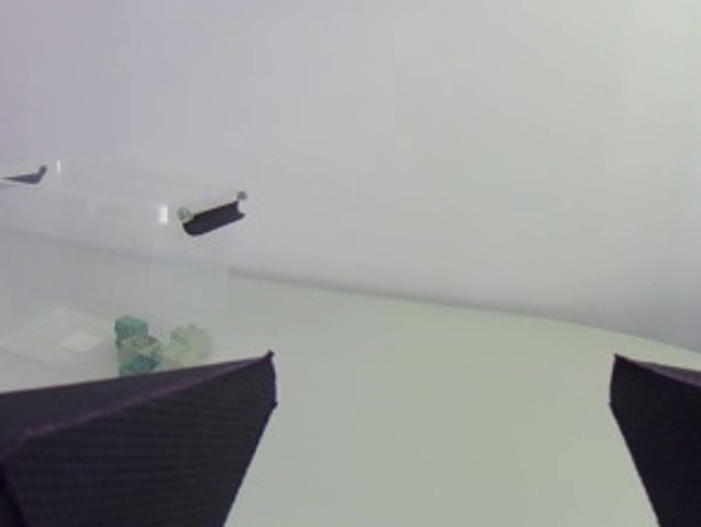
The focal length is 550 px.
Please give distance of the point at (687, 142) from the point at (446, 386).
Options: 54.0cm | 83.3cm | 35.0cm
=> 54.0cm
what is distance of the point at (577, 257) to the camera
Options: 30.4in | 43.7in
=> 30.4in
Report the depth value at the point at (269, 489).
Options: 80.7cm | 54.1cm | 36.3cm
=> 36.3cm
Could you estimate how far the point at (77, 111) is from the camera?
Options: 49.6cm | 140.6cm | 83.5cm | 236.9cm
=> 83.5cm
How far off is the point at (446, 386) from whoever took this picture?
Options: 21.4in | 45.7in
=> 21.4in
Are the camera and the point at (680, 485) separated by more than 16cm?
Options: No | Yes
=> No
